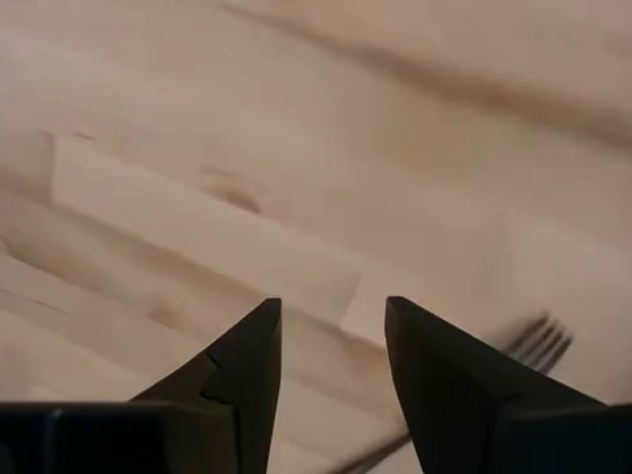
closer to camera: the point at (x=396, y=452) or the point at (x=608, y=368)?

The point at (x=608, y=368).

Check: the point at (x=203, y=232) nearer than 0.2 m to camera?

no

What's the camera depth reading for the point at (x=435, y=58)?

Approximately 0.185 m.

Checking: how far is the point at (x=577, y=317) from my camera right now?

0.203 m, roughly.

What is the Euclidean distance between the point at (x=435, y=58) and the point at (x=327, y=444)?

It's about 0.224 m.

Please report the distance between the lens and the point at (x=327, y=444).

Close to 0.263 m.

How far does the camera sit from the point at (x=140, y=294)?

0.264 m or so.

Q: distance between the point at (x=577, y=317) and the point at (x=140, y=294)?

That's roughly 0.241 m.

